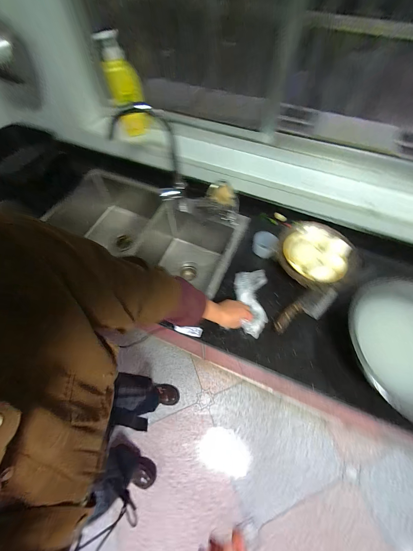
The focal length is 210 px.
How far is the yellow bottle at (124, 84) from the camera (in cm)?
72.9
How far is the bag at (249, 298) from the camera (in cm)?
62.8
